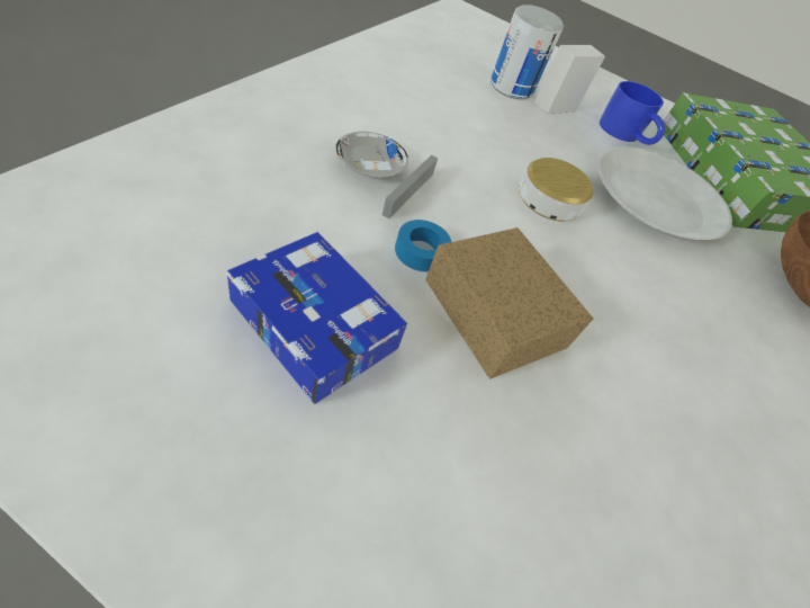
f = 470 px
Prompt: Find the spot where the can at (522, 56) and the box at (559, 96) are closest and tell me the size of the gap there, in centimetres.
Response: 0.9 centimetres

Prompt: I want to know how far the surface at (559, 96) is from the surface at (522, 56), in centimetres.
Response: 8.2 centimetres

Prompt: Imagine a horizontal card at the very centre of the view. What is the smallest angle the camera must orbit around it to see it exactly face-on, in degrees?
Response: 40°

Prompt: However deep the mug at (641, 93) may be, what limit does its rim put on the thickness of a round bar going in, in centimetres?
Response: 6.8 centimetres

